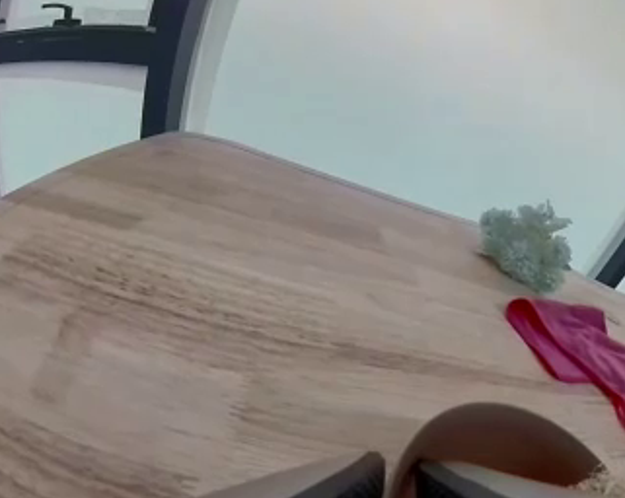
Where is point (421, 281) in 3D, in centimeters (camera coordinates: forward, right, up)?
(26.6, 10.3, -2.9)

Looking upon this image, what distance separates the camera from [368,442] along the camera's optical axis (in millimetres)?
117

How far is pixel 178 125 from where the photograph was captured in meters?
0.81

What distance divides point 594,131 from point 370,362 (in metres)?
1.08

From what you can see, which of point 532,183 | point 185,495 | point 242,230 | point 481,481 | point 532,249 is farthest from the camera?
point 532,183

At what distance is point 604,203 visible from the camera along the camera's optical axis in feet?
2.46

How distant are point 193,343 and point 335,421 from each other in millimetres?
84

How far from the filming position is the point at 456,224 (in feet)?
1.56

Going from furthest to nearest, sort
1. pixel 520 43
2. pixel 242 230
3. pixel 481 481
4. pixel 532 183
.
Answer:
pixel 532 183, pixel 520 43, pixel 242 230, pixel 481 481

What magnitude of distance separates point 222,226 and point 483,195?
84.2 centimetres

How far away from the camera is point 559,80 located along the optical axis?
62.1 centimetres

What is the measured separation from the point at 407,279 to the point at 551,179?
884 millimetres

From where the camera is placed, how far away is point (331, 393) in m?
0.14

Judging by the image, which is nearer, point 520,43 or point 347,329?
point 347,329

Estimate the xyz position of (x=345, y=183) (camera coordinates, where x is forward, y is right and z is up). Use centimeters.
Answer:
(48.3, 5.1, 10.7)

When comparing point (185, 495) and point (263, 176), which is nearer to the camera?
point (185, 495)

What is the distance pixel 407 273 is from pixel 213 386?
0.664 feet

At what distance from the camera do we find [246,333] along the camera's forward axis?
16.5 centimetres

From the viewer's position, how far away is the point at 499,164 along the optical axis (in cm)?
77.2

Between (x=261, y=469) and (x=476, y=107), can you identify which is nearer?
(x=261, y=469)

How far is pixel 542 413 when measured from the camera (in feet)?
0.46

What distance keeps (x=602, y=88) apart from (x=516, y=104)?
321 mm

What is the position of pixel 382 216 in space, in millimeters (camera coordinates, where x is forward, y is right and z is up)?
(394, 93, 45)
